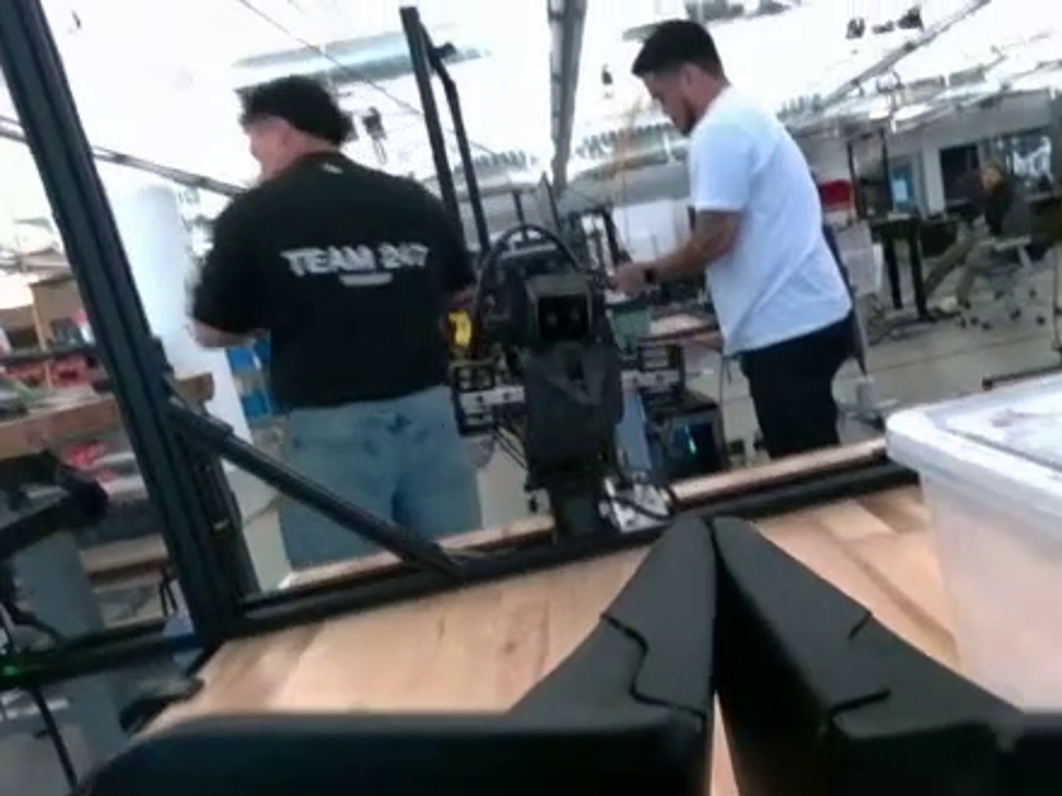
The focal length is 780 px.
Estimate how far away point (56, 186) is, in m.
0.656
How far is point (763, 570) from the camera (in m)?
0.087
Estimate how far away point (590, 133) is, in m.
4.731
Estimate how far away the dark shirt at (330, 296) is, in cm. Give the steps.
Actual size ≈ 47.7 cm
Edge pixels: (302, 405), (365, 167)
Apparent size = √((365 - 302)² + (405 - 167)²) = 246 px
Depth = focal length × actual size / apparent size = 780 × 47.7 / 246 = 151.2 cm
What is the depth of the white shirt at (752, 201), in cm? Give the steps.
Actual size ≈ 65.5 cm
Edge pixels: (722, 92), (791, 338)
Apparent size = √((791 - 722)² + (338 - 92)²) = 255 px
Depth = focal length × actual size / apparent size = 780 × 65.5 / 255 = 200.4 cm
